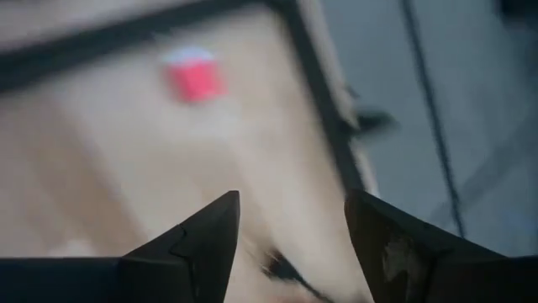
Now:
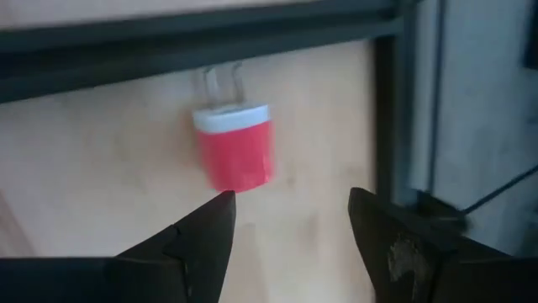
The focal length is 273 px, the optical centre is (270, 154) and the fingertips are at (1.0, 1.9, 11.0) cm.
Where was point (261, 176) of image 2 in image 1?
[215, 89]
